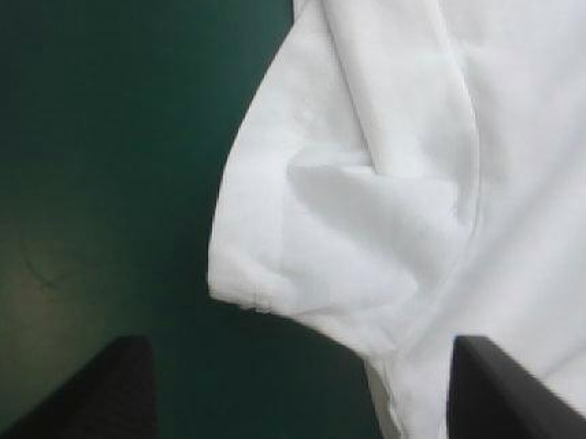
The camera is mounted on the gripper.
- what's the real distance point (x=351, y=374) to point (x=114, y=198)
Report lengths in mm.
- distance from point (x=351, y=374) to point (x=114, y=198) is roughly 109 mm
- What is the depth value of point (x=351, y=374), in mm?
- Seen from the camera, point (x=351, y=374) lies at a depth of 254 mm.
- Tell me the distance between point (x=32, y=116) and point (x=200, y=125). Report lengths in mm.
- The straight-line distance between point (x=32, y=116) and point (x=200, y=125) is 61 mm.
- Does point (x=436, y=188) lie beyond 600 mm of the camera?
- no
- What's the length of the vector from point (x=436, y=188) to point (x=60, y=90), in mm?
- The segment joining point (x=436, y=188) and point (x=60, y=90) has a length of 139 mm.
